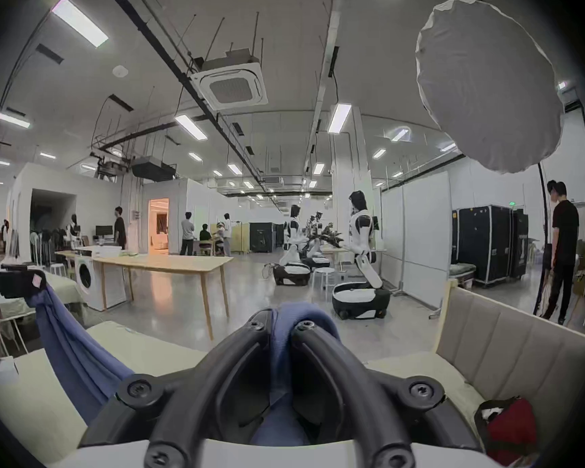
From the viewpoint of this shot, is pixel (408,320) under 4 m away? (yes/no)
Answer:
yes
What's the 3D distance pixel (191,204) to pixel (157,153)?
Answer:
2.96 m
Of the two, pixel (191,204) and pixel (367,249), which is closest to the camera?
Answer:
pixel (367,249)
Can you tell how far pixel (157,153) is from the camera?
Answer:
6.25 m
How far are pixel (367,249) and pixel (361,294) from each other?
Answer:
0.53 m
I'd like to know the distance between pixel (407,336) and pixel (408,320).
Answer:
0.40 m
